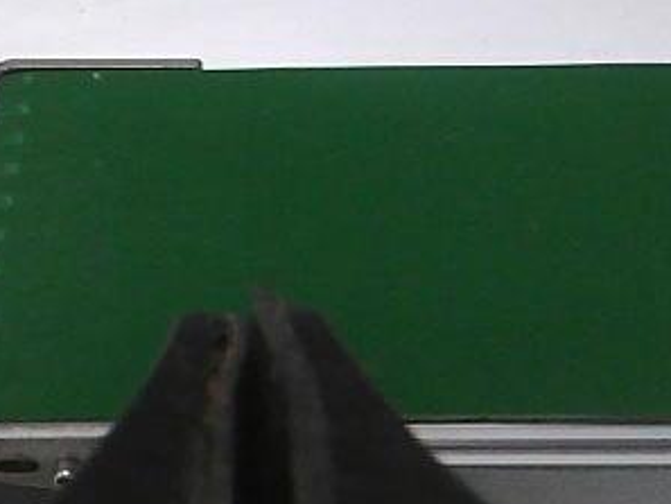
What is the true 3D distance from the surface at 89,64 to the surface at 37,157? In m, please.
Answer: roughly 0.050 meters
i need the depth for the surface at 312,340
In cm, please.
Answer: Its depth is about 10.7 centimeters.
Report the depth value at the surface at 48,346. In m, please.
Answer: That's 0.318 meters.
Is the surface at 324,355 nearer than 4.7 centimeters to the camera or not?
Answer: No.
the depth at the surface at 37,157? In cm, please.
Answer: 36.7 centimeters, roughly.
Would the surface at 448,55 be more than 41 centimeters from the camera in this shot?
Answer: Yes.
